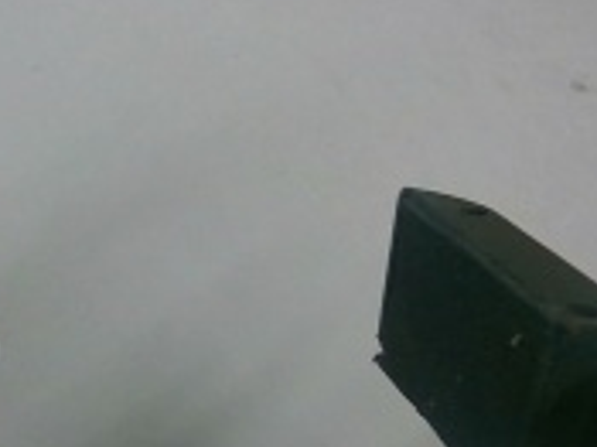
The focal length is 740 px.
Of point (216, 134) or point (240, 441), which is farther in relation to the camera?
point (216, 134)

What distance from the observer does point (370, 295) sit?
17.0 centimetres

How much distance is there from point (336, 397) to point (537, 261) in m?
0.073

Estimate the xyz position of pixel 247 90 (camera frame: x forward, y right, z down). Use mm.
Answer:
(191, -14, -33)

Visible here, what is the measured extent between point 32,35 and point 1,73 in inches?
0.57

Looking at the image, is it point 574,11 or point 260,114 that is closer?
point 260,114

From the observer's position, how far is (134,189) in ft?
0.554

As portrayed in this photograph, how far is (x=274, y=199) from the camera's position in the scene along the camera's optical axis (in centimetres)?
17.7

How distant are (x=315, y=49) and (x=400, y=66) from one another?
0.075ft

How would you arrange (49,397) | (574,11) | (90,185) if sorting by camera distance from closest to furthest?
(49,397) → (90,185) → (574,11)

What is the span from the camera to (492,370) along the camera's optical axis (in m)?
0.089

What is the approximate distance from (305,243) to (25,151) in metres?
0.068

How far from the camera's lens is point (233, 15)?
0.203m

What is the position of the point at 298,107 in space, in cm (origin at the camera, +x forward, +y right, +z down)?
(19.2, -0.1, -2.9)

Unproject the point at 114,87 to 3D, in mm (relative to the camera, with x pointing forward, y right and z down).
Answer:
(181, -46, -34)

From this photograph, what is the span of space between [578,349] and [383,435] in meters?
0.080

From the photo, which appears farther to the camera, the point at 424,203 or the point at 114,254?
the point at 114,254

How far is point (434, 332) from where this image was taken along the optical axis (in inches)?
3.91

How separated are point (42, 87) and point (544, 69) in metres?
0.133

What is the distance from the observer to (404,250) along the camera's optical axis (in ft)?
0.348

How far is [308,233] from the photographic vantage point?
0.174 meters

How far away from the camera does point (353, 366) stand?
0.160 meters

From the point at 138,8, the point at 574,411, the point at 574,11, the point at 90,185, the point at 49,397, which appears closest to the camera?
the point at 574,411
